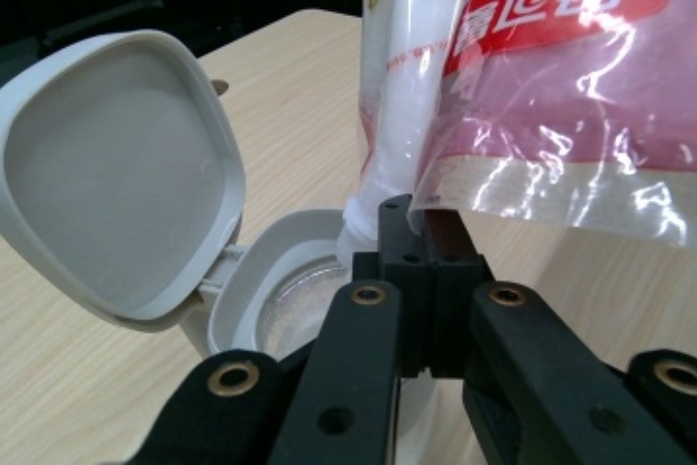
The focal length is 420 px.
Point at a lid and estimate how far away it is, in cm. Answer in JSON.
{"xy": [111, 173], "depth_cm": 11.7}
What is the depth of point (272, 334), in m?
0.165
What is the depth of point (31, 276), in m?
0.290
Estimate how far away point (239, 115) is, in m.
0.423
